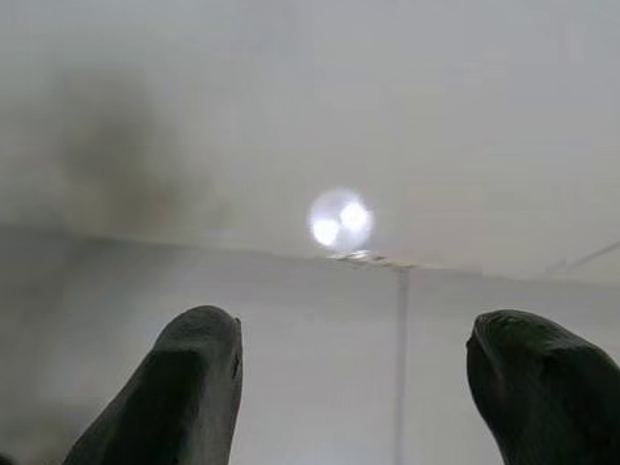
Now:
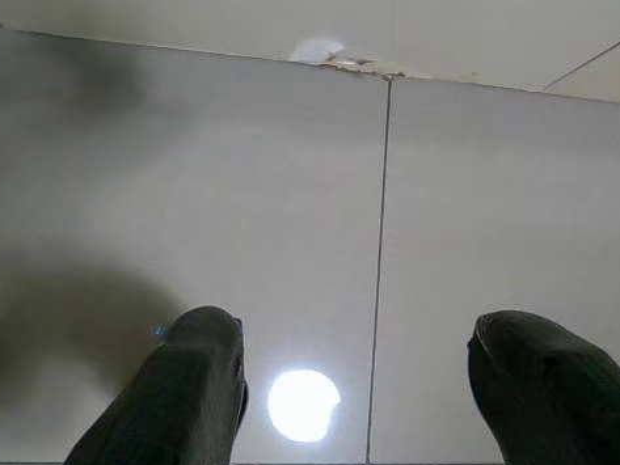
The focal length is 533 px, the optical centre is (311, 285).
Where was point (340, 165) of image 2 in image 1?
[358, 342]
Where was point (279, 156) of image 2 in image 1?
[303, 333]
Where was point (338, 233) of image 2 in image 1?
[357, 406]
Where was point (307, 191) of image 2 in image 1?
[328, 366]
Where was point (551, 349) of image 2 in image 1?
on the gripper
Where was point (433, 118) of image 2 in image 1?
[444, 299]
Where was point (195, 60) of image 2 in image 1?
[232, 251]
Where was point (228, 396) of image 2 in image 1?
on the gripper
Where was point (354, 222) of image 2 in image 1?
[372, 394]
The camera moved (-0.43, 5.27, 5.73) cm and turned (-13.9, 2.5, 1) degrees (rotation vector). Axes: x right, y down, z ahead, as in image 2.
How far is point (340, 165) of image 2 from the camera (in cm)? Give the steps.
In image 1: (358, 342)
Lens distortion: small
With the camera's turn undone = (358, 342) rotated by (13.9, -2.5, -1) degrees = (335, 211)
Shift in y = 211 - 165 = 46 px
Pixels from centre = 211 - 285 = -74 px
Depth = (focal length × move down - pixels from centre × move ahead) / shift = (533 × 5.27 - (-74) × 5.73) / 46 = (2808.91 - (-424.02)) / 46 = 3232.93 / 46 = 70.3 cm
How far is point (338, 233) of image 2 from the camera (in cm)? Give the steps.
In image 1: (357, 406)
Lens distortion: small
With the camera's turn undone = (357, 406) rotated by (13.9, -2.5, -1) degrees = (334, 274)
Shift in y = 274 - 233 = 41 px
Pixels from centre = 274 - 285 = -11 px
Depth = (focal length × move down - pixels from centre × move ahead) / shift = (533 × 5.27 - (-11) × 5.73) / 41 = (2808.91 - (-63.03)) / 41 = 2871.94 / 41 = 70.0 cm
